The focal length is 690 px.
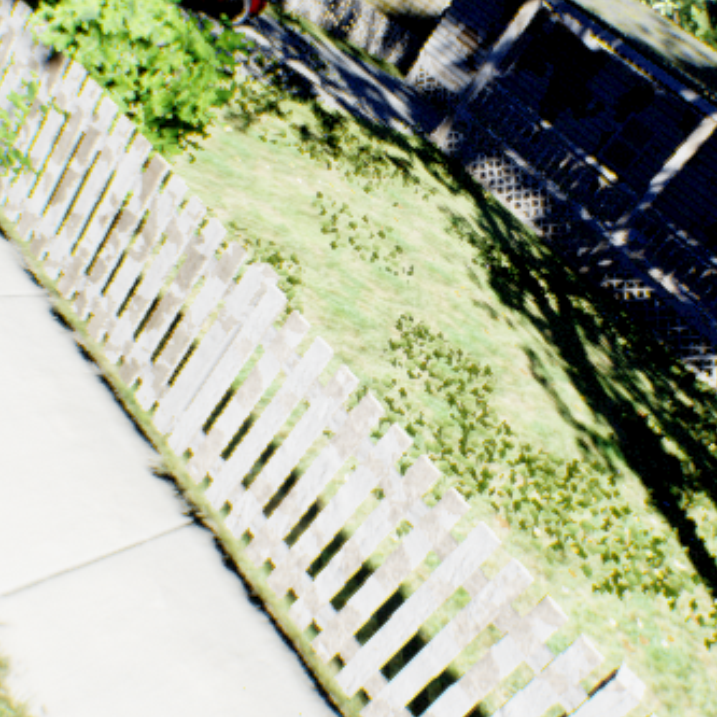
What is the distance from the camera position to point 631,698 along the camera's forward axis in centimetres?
275

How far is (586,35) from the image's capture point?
17731 mm

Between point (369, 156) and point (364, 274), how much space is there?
15.2 ft

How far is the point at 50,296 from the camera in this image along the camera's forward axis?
450 cm

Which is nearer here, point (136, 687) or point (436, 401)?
point (136, 687)

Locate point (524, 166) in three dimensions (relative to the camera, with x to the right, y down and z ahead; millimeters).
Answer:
(3896, -4507, 15386)

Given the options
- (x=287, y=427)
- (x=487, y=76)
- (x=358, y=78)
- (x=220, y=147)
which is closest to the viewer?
(x=287, y=427)

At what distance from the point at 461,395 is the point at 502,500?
4.26 feet

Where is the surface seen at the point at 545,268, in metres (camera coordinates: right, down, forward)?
(3.80, -1.86, 13.46)

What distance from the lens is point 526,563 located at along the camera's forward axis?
543 centimetres

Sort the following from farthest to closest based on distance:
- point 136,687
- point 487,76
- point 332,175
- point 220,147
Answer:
1. point 487,76
2. point 332,175
3. point 220,147
4. point 136,687

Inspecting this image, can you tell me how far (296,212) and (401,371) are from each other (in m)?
2.66

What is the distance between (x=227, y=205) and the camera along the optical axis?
7.20m

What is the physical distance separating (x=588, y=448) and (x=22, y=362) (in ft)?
19.6

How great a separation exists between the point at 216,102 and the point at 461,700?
4224 mm

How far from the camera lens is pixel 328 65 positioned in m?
16.5

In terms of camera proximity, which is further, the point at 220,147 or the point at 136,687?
the point at 220,147

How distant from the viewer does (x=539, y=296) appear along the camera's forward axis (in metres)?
11.4

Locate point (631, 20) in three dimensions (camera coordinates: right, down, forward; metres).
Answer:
(8.78, -10.86, 20.34)

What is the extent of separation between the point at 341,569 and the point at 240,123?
24.4ft

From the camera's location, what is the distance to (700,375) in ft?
45.7

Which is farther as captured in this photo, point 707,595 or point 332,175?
point 332,175

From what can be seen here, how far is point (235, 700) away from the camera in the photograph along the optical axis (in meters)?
3.24
